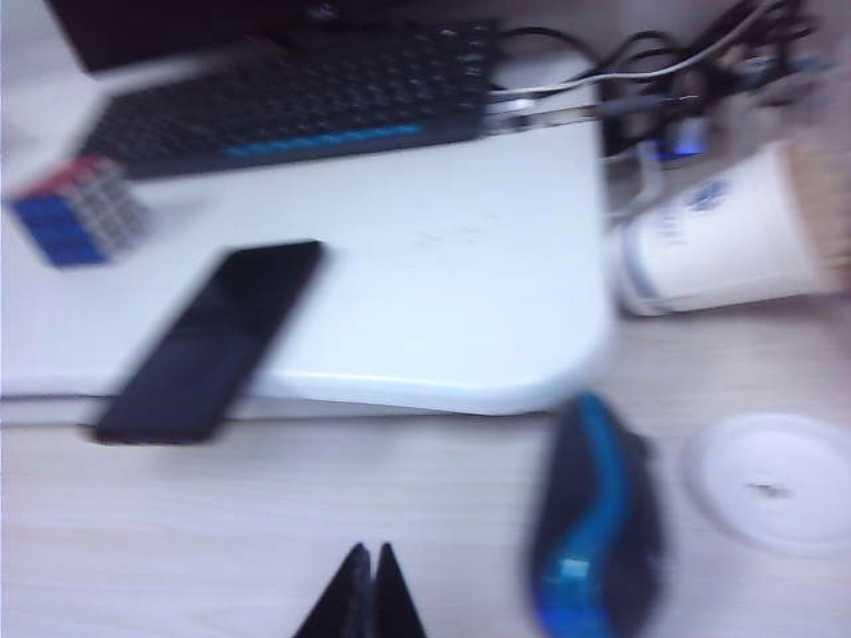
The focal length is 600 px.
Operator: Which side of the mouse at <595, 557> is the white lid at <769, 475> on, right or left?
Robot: Right.
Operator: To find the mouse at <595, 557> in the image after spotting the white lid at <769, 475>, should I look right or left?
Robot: Left.
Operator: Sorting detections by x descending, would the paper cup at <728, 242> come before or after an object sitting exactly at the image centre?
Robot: Before.
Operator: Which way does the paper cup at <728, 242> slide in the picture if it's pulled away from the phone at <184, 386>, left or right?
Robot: Right.
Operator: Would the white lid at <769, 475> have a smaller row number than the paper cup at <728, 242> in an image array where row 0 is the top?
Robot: No.
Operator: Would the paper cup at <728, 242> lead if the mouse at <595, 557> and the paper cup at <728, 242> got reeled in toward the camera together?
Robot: No.
